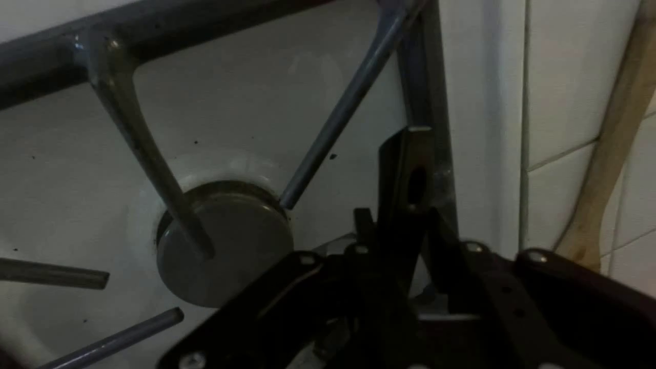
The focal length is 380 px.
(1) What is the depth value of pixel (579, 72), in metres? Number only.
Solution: 0.196
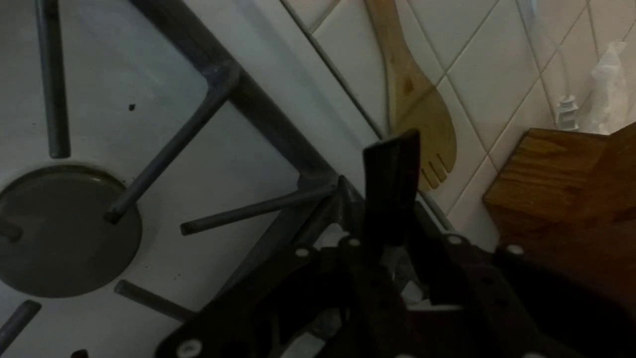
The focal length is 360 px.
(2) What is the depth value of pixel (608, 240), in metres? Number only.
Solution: 0.288
